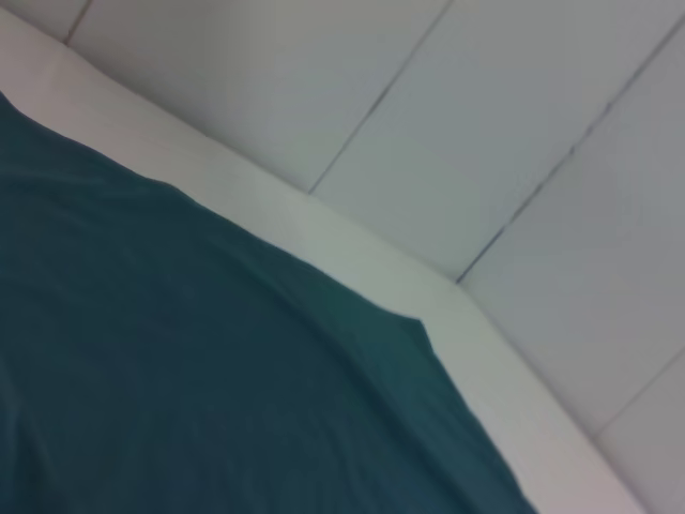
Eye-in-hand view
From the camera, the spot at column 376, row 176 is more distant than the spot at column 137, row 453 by seventy-three centimetres.
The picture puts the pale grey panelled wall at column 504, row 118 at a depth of one hundred seven centimetres.
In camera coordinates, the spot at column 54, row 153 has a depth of fifty-two centimetres.
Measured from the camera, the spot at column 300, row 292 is sixty-three centimetres away.
